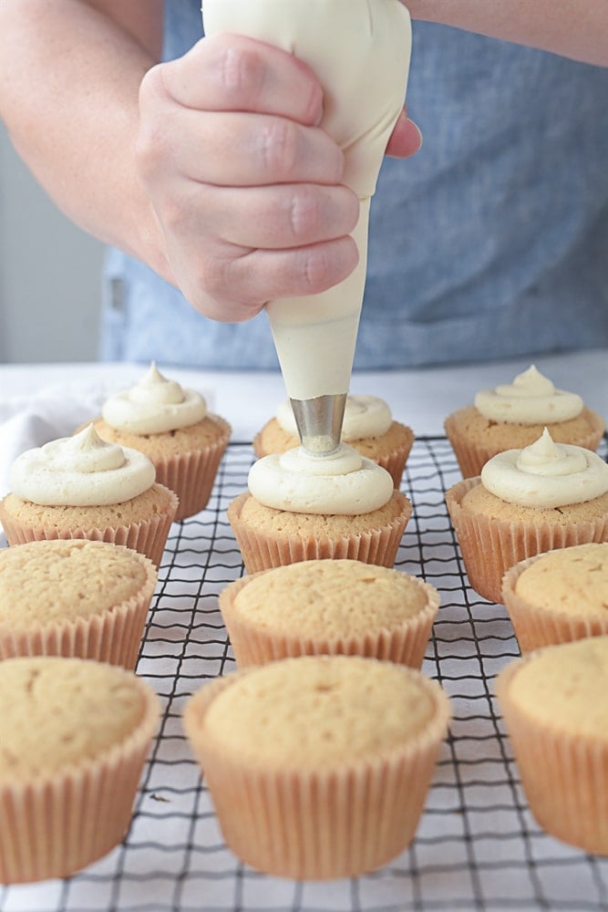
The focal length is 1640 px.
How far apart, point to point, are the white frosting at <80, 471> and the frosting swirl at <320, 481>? around 9.3 cm
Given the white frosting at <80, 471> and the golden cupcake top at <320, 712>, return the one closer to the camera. the golden cupcake top
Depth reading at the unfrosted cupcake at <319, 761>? around 44.0 cm
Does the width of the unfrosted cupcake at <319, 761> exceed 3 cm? yes
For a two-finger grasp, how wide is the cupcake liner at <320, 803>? around 6.1 cm
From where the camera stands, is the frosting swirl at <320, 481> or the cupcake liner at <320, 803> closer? the cupcake liner
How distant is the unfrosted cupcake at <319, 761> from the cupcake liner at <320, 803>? around 1.3 cm
